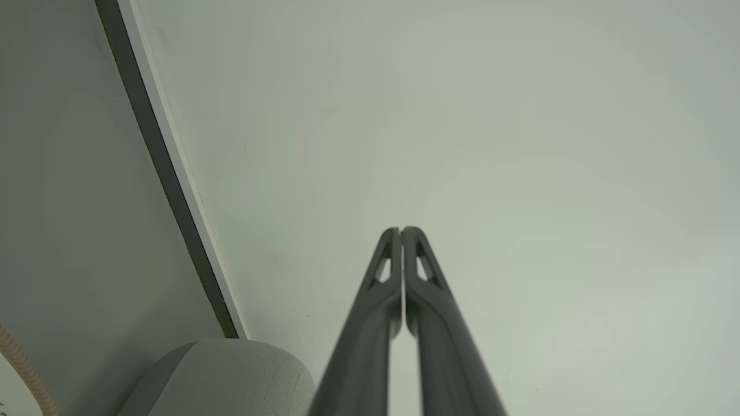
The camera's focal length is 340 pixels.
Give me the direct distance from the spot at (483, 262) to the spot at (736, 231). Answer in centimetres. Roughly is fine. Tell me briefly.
~56 centimeters

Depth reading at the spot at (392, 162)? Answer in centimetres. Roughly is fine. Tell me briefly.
67 centimeters.

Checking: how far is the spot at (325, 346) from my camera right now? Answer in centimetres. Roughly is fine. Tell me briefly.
The spot at (325, 346) sits about 97 centimeters away.

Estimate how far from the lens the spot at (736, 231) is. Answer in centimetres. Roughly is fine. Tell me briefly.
Close to 65 centimeters.

